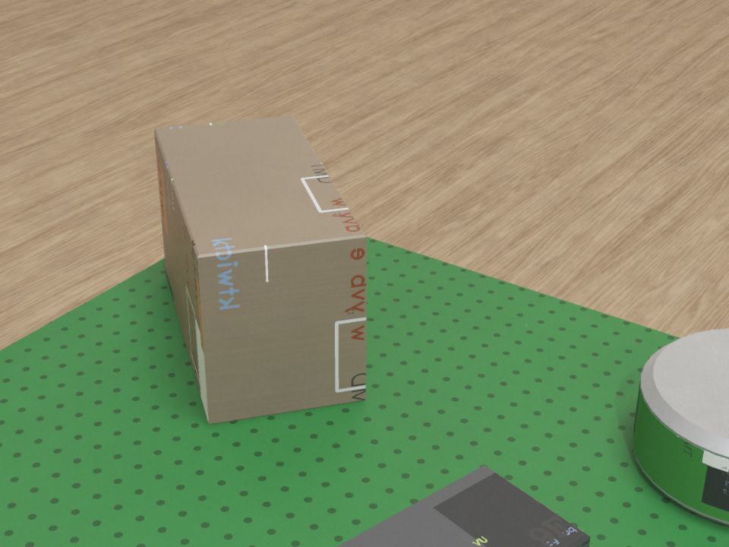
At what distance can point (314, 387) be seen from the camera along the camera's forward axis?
1.587ft

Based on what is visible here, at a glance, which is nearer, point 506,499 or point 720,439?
point 506,499

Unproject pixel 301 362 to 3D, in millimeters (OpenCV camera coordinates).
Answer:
(-24, 34, 477)

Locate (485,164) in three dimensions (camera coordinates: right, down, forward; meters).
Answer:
(0.219, -0.197, 2.249)

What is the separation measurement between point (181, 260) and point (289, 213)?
0.188 feet

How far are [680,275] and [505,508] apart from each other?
1580 mm

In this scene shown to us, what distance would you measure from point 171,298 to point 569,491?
211 millimetres

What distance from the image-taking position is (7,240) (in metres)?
1.981

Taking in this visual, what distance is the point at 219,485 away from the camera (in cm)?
44.7

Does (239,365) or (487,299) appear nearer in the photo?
(239,365)

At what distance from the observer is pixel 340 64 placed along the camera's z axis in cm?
271.1

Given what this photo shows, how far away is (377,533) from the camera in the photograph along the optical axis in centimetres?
36.4

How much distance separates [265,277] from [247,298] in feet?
0.035

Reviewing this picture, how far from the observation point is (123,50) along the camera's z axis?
2788 millimetres

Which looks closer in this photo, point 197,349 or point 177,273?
point 197,349

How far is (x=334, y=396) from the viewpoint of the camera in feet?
1.603

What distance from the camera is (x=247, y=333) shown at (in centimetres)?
46.4

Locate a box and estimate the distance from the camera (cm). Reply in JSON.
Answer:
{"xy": [262, 268], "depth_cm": 45.3}
